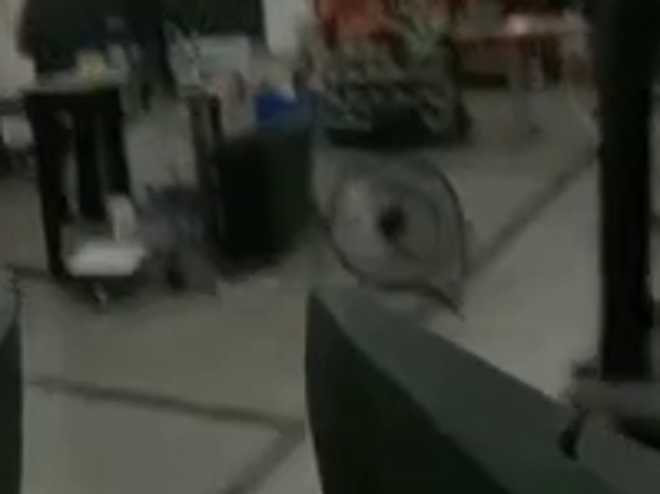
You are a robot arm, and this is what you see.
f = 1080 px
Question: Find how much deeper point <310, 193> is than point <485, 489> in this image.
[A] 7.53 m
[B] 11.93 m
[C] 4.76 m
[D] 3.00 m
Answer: C

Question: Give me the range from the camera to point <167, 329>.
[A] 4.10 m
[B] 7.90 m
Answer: A

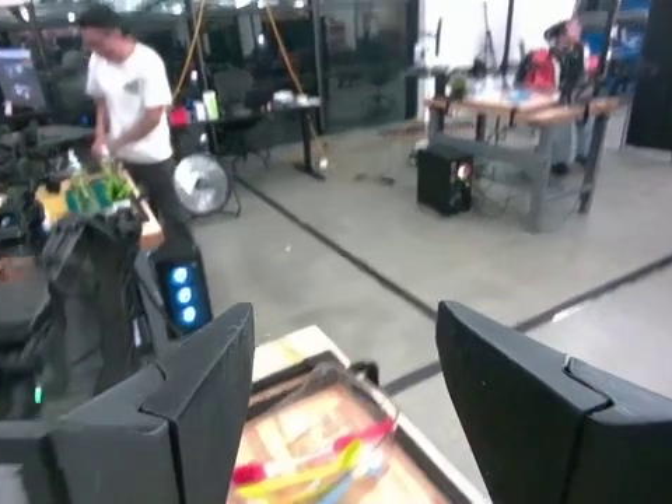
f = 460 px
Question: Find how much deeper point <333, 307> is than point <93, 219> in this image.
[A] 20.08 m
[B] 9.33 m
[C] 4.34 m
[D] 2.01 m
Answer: D

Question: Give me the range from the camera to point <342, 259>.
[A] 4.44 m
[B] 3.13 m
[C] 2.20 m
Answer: B

